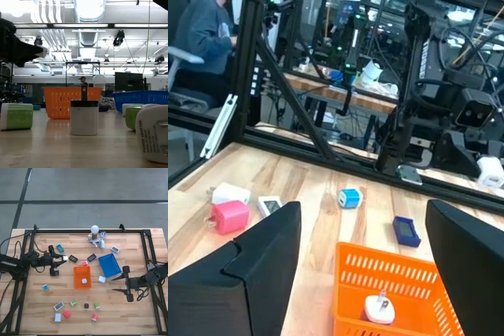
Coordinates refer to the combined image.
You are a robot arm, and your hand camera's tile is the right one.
- offset to the orange slatted tray at x=395, y=279, gripper frame: 5.6 centimeters to the right, 21.5 centimeters down, 21.2 centimeters forward
- distance from fingertips to the white plug at x=377, y=309: 25.0 centimeters
